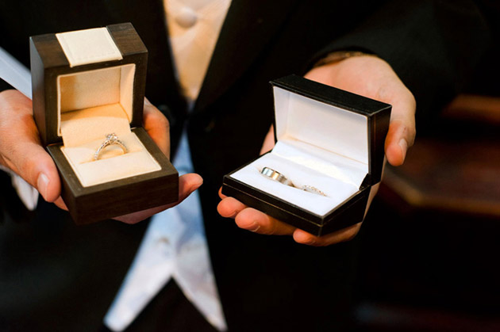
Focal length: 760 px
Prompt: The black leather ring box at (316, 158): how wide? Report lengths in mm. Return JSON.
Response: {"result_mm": 88}

